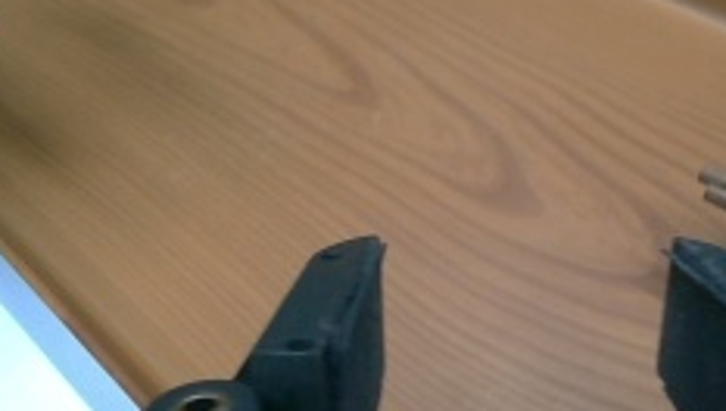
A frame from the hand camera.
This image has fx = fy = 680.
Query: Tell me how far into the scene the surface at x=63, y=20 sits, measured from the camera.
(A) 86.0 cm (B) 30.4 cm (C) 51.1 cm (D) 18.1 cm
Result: B
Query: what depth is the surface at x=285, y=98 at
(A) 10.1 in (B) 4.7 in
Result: A
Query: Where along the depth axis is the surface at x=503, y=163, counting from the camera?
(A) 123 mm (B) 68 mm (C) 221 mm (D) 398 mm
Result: C
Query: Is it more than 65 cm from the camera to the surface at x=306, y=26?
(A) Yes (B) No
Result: B
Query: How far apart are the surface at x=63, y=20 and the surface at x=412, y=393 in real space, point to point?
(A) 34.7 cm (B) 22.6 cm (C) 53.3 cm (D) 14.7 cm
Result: B
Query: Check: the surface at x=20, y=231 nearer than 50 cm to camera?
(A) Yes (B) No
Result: A
